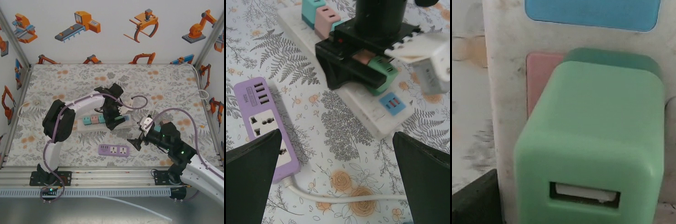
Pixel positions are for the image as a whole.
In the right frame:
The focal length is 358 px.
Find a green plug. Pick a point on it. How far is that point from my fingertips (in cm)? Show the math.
Where the fingertips would meet: pixel (606, 179), depth ≈ 14.9 cm
Green plug: pixel (589, 179), depth ≈ 5.9 cm
Forward = object depth - fingertip depth = 5.9 - 14.9 = -9.0 cm
Right of the fingertips ≈ -0.4 cm
Down from the fingertips ≈ -1.1 cm
Straight-line distance = √(forward² + right² + down²) = √((-9.0)² + (-0.4)² + (-1.1)²) = 9.1 cm
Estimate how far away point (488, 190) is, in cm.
12.2
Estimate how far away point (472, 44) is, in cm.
13.2
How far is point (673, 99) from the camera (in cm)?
10.2
